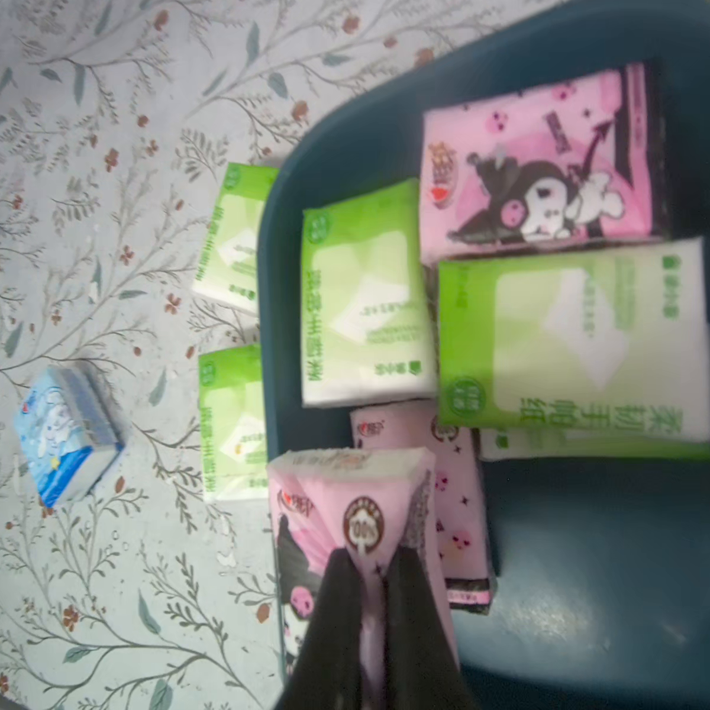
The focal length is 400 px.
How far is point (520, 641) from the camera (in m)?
0.161
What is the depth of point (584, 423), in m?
0.112
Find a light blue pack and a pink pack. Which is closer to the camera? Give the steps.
Light blue pack: at (68, 430), depth ≈ 25.5 cm
Pink pack: at (349, 492), depth ≈ 10.1 cm
Comparison: 10.1 < 25.5
Closer: pink pack
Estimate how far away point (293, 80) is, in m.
0.245
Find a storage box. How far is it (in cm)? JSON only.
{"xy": [672, 584], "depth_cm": 14.4}
